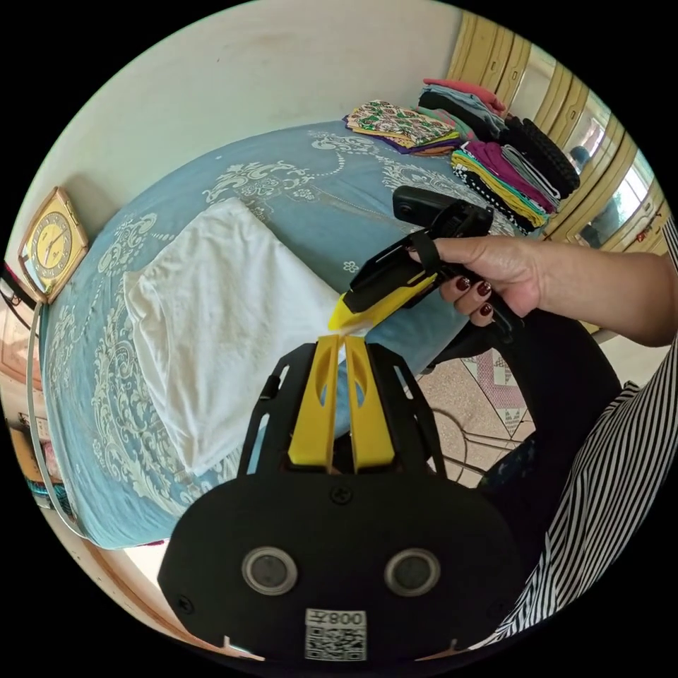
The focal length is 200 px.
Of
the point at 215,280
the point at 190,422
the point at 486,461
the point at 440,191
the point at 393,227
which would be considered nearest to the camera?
the point at 190,422

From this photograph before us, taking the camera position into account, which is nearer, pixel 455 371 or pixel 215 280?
pixel 215 280

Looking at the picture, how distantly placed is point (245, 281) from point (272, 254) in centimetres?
7.5

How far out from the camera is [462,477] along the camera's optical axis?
33.94 inches

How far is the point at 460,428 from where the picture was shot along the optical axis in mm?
925

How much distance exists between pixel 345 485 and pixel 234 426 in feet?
0.854

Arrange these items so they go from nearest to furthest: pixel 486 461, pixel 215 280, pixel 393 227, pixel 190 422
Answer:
pixel 190 422 < pixel 215 280 < pixel 393 227 < pixel 486 461

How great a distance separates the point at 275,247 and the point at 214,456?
0.377 m

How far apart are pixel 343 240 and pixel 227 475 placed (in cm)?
46.5

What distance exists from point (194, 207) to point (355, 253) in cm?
51.1

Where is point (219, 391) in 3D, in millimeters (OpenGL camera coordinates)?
(-175, -67, -254)

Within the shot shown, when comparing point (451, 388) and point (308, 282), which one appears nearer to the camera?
point (308, 282)

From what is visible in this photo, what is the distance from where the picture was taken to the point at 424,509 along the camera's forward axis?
42 millimetres

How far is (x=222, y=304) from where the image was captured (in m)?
0.303

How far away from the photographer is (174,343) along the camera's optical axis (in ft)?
0.850

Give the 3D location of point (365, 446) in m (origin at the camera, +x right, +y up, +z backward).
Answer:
(0.009, -0.036, -0.066)

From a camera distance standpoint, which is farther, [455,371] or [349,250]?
[455,371]

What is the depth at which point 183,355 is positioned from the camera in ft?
0.841

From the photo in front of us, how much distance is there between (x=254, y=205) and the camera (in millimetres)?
403

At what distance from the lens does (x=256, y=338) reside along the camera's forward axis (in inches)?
11.33

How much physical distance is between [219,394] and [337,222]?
402 mm

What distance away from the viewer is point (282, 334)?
0.293 metres

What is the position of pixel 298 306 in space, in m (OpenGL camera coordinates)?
(-0.068, 0.063, -0.311)
